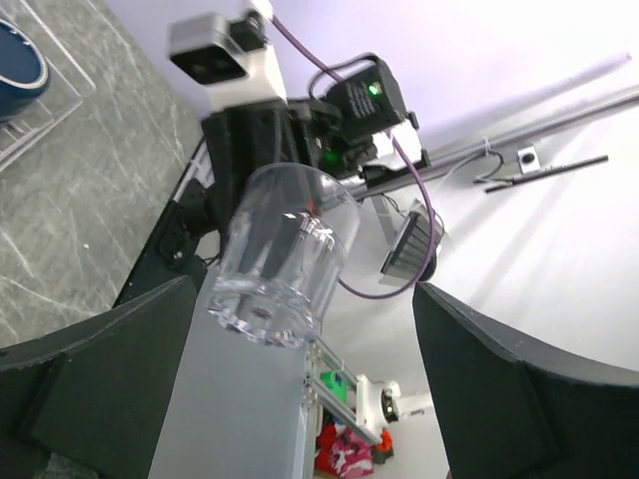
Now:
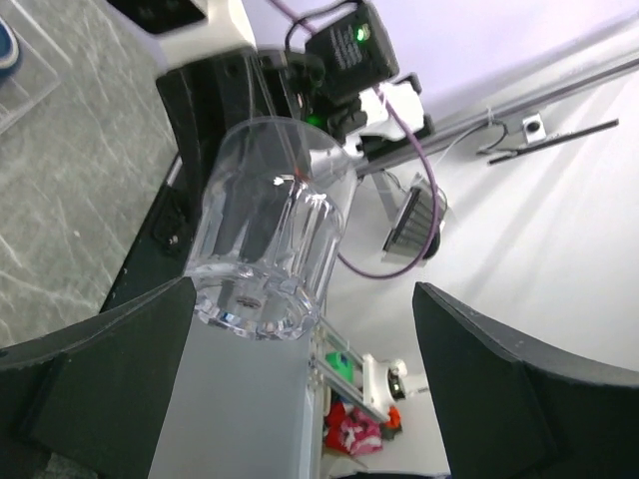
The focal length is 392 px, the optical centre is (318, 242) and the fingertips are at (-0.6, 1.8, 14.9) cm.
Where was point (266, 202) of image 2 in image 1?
[283, 233]
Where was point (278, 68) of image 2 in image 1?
[302, 119]
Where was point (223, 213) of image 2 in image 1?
[248, 239]
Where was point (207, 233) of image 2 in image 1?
[233, 254]
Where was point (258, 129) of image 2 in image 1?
[281, 170]
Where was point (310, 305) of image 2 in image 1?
[311, 320]
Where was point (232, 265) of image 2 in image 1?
[251, 282]
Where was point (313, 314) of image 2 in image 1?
[313, 328]
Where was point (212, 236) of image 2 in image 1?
[237, 257]
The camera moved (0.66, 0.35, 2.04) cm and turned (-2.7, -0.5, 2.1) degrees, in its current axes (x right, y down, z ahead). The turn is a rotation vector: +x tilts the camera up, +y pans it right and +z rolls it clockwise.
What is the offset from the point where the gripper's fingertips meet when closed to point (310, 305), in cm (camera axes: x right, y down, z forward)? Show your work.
In image 1: (311, 320)
Lens distortion: small
With the camera's turn undone = (311, 320) rotated by (2.7, 0.5, -2.1) degrees = (317, 301)
Shift in x = 317 − 310 = 7 px, too small to triangulate
Depth by eye ≈ 17.3 cm
Right of the camera = (x − centre x) × depth ÷ focal length = (310 − 318) × 17.3 ÷ 392 = -0.4 cm
Down from the camera = (y − centre y) × depth ÷ focal length = (305 − 242) × 17.3 ÷ 392 = 2.8 cm
Offset = (right, down, depth) − fingertips = (-0.4, 2.8, 17.3) − (-0.6, 1.8, 14.9) = (0.2, 1.0, 2.4) cm
Is that point where the fingertips would close? no
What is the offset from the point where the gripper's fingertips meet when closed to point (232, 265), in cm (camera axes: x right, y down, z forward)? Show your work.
In image 1: (251, 282)
Lens distortion: small
With the camera's turn undone = (251, 282) rotated by (2.7, 0.5, -2.1) degrees = (256, 266)
Shift in x = 256 − 232 = 24 px
Pixels from centre = 256 − 318 = -62 px
Depth = (focal length × move right − pixels from centre × move ahead) ÷ shift = (392 × 0.66 − (-62) × 2.04) ÷ 24 = (258.72 − (-126.48)) ÷ 24 = 385.2 ÷ 24 = 16.1 cm
Right of the camera = (x − centre x) × depth ÷ focal length = (232 − 318) × 16.1 ÷ 392 = -3.5 cm
Down from the camera = (y − centre y) × depth ÷ focal length = (265 − 242) × 16.1 ÷ 392 = 0.9 cm
Offset = (right, down, depth) − fingertips = (-3.5, 0.9, 16.1) − (-0.6, 1.8, 14.9) = (-2.9, -0.9, 1.2) cm
Is that point where the fingertips would close? maybe
